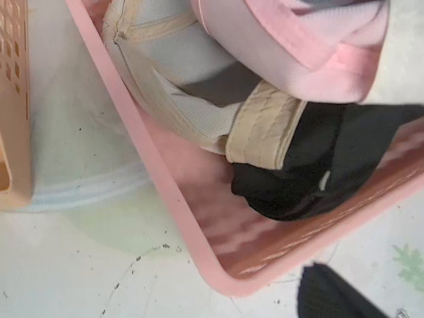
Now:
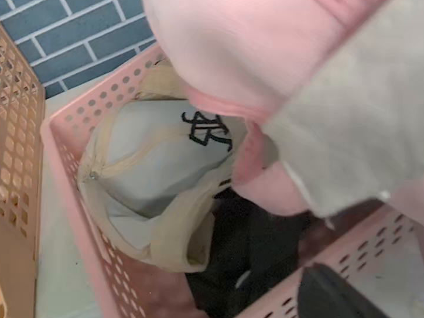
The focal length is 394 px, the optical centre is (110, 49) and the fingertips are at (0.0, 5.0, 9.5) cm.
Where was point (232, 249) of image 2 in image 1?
[313, 144]
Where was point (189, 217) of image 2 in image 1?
[285, 112]
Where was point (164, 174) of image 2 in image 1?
[211, 48]
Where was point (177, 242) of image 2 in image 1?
[271, 139]
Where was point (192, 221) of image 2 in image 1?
[289, 117]
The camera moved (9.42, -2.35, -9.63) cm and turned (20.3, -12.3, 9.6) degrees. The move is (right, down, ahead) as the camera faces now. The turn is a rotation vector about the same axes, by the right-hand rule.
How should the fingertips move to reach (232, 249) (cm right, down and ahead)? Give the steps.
Same point in image 1: (313, 144)
Lens distortion: small
Without the rotation = (313, 144) rotated by (-20.3, 12.3, -9.6) degrees = (518, 287)
Shift in x = 518 - 232 = 286 px
Pixels from centre = 518 - 110 = 408 px
Depth = (focal length * move right - pixels from centre * move ahead) / shift = (394 * 9.42 - 408 * (-9.63)) / 286 = (3711.48 - (-3929.04)) / 286 = 7640.52 / 286 = 26.7 cm
Right of the camera ≈ 8.3 cm
Down from the camera ≈ 12.6 cm
Offset = (right, down, depth) - fingertips = (8.3, 12.6, 26.7) - (0.0, 5.0, 9.5) = (8.3, 7.6, 17.2) cm
Between the fingers? no
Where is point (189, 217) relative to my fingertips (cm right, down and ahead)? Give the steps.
Same point in image 1: (285, 112)
Lens distortion: small
Without the rotation = (285, 112) rotated by (-20.3, 12.3, -9.6) degrees = (456, 243)
Shift in x = 456 - 189 = 267 px
Pixels from centre = 456 - 110 = 346 px
Depth = (focal length * move right - pixels from centre * move ahead) / shift = (394 * 9.42 - 346 * (-9.63)) / 267 = (3711.48 - (-3331.98)) / 267 = 7043.46 / 267 = 26.4 cm
Right of the camera ≈ 5.3 cm
Down from the camera ≈ 10.5 cm
Offset = (right, down, depth) - fingertips = (5.3, 10.5, 26.4) - (0.0, 5.0, 9.5) = (5.3, 5.5, 16.9) cm
Between the fingers? no
